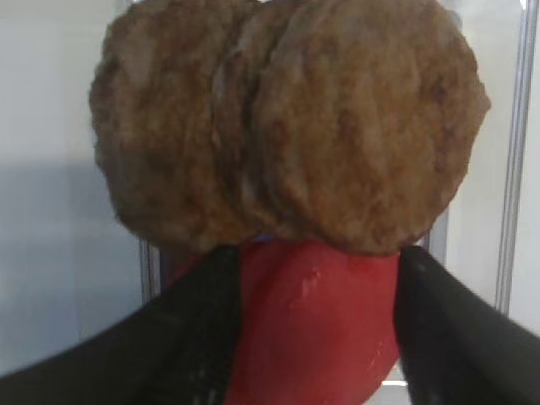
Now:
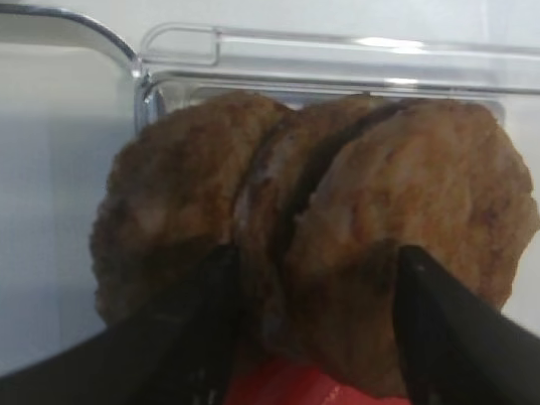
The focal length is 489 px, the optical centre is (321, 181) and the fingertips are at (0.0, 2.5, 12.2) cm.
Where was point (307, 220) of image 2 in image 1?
[268, 72]
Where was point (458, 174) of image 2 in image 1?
[401, 41]
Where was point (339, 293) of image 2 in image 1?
[297, 131]
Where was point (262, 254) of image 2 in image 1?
[237, 120]
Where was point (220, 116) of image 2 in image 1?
out of view
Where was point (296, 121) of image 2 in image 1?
[263, 7]
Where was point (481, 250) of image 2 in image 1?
[433, 125]
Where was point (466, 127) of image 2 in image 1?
out of view
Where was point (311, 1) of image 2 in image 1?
out of view
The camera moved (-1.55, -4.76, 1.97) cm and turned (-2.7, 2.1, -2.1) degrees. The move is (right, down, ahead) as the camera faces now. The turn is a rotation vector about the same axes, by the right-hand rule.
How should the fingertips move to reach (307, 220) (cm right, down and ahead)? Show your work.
Same point in image 1: (268, 72)
Lens distortion: small
Corrected for the turn = (268, 72) rotated by (2.7, -2.1, 2.1) degrees = (254, 45)
Parallax in y = 45 - 220 = -175 px
Pixels from centre = 45 - 181 = -136 px
Depth = (focal length * move down - pixels from centre * move ahead) / parallax = (489 * (-4.76) - (-136) * 1.97) / (-175) = (-2327.64 - (-267.92)) / (-175) = -2059.72 / (-175) = 11.8 cm
Right of the camera = (x - centre x) * depth / focal length = (307 - 321) * 11.8 / 489 = -0.3 cm
Down from the camera = (y - centre y) * depth / focal length = (220 - 181) * 11.8 / 489 = 0.9 cm
From the fingertips = (right, down, depth) - fingertips = (-0.3, 0.9, 11.8) - (0.0, 2.5, 12.2) = (-0.3, -1.6, -0.4) cm
If I closed now, would that point be between the fingertips? maybe
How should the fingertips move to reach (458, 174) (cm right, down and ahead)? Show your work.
Same point in image 1: (401, 41)
Lens distortion: small
Corrected for the turn = (401, 41) rotated by (2.7, -2.1, 2.1) degrees = (389, 19)
Parallax in y = 19 - 174 = -155 px
Pixels from centre = 19 - 181 = -162 px
Depth = (focal length * move down - pixels from centre * move ahead) / parallax = (489 * (-4.76) - (-162) * 1.97) / (-155) = (-2327.64 - (-319.14)) / (-155) = -2008.5 / (-155) = 13.0 cm
Right of the camera = (x - centre x) * depth / focal length = (458 - 321) * 13.0 / 489 = 3.6 cm
Down from the camera = (y - centre y) * depth / focal length = (174 - 181) * 13.0 / 489 = -0.2 cm
From the fingertips = (right, down, depth) - fingertips = (3.6, -0.2, 13.0) - (0.0, 2.5, 12.2) = (3.6, -2.7, 0.8) cm
If I closed now, would that point be between the fingertips? no
